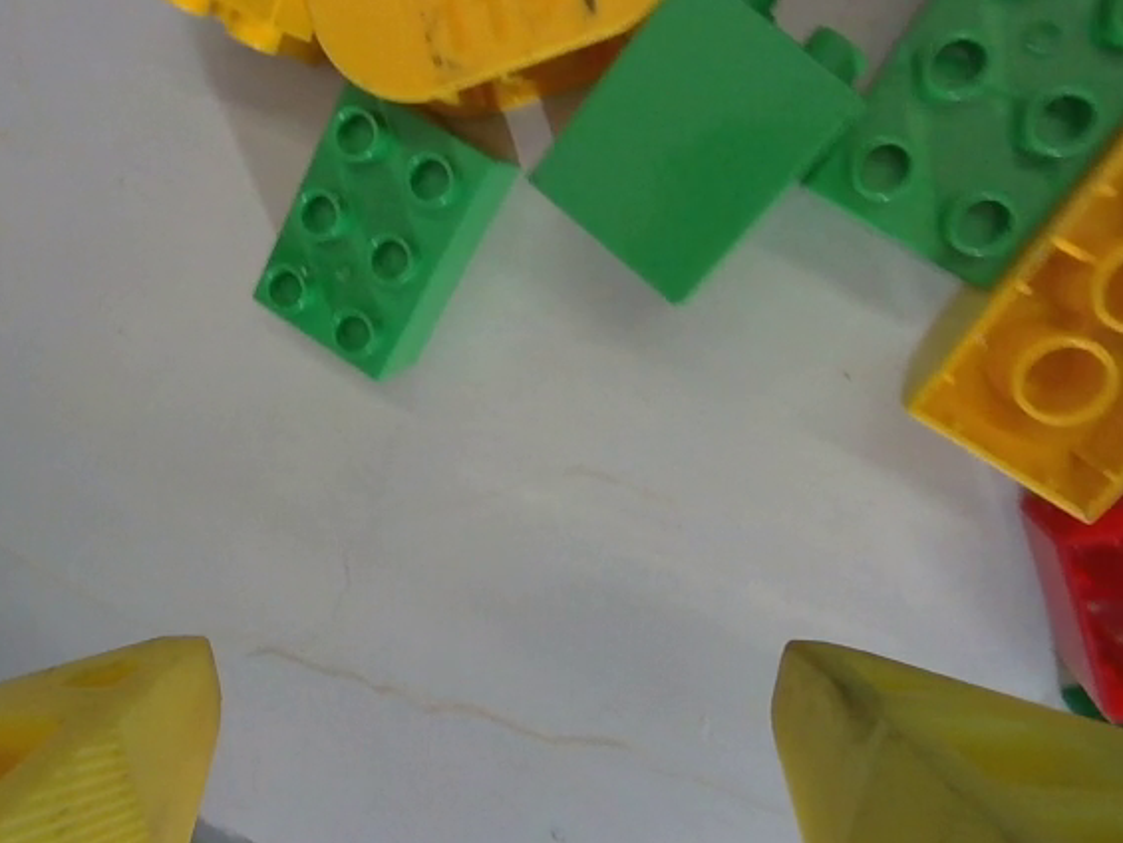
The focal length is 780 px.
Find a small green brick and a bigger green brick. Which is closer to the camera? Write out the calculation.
Small green brick: pixel (382, 229), depth: about 14.4 cm
Bigger green brick: pixel (700, 130), depth: about 11.3 cm
Depths: 11.3 < 14.4
Closer to the camera: bigger green brick
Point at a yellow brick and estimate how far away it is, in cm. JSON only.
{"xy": [1048, 368], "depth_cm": 11.8}
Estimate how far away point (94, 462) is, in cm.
20.4
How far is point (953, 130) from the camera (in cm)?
11.3
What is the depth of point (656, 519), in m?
0.16
